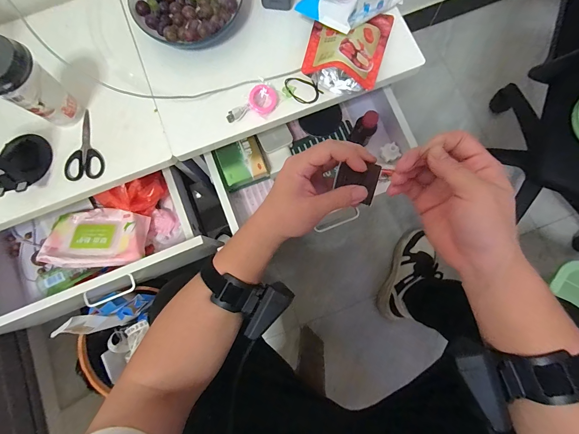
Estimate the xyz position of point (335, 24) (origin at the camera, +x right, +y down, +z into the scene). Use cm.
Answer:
(7.3, -30.1, 46.0)

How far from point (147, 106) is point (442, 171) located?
49.1cm

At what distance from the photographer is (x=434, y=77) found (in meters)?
1.006

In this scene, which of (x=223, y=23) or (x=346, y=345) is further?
(x=346, y=345)

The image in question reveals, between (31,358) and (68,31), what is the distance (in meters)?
0.678

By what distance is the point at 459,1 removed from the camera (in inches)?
38.11

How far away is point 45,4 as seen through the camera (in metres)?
0.589

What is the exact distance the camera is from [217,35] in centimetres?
50.8

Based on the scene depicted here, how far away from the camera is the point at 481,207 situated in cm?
23.5

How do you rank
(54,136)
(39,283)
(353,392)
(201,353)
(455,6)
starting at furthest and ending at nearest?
1. (455,6)
2. (353,392)
3. (39,283)
4. (54,136)
5. (201,353)

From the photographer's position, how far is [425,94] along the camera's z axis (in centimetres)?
97.5

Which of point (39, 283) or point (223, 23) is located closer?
point (223, 23)

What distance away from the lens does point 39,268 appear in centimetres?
60.8

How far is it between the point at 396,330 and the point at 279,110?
2.306ft

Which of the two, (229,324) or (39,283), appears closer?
(229,324)

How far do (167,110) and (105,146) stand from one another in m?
0.129

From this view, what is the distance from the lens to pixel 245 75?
0.630m

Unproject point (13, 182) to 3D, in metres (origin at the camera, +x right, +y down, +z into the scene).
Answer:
(-0.439, -0.055, 0.468)

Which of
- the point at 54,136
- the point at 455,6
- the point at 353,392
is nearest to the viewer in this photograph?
the point at 54,136

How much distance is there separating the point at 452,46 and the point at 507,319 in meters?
1.103

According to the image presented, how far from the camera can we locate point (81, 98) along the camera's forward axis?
555mm

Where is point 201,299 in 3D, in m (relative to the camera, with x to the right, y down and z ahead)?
(-0.098, 0.093, 0.328)

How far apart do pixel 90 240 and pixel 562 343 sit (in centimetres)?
67.7
